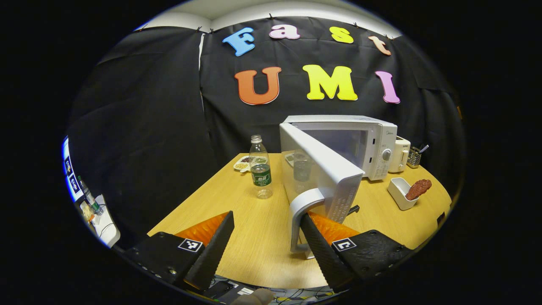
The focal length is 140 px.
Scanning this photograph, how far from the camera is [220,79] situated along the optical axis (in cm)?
72.5

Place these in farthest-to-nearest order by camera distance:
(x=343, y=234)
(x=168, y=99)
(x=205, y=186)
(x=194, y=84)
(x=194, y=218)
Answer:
(x=194, y=84) → (x=168, y=99) → (x=205, y=186) → (x=194, y=218) → (x=343, y=234)

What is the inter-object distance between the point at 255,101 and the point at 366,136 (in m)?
0.650

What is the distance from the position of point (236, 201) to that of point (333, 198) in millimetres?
354

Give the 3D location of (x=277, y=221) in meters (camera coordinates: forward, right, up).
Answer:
(0.310, 0.021, -0.195)

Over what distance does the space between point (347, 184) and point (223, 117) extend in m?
0.855

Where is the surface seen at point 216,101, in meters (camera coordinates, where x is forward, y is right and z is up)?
(0.776, -0.345, 0.399)

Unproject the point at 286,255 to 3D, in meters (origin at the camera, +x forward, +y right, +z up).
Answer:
(0.204, 0.035, -0.236)

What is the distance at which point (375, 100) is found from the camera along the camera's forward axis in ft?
2.044

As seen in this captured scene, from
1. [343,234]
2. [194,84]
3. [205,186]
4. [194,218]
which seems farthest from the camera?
[194,84]

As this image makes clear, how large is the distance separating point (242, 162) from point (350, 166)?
1.902 ft

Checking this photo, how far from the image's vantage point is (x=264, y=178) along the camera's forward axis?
0.379 meters

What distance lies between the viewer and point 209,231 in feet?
0.302

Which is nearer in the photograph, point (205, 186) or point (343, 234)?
point (343, 234)

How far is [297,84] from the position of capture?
70.4cm

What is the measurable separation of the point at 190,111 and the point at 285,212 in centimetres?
81.0

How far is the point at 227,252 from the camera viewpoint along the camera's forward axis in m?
0.211

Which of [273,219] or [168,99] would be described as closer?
[273,219]

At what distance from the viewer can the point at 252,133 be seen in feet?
2.734

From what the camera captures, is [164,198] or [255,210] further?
[164,198]

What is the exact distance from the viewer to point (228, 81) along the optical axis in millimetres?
730

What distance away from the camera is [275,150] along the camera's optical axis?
853 mm

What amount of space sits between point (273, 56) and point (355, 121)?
0.712 metres
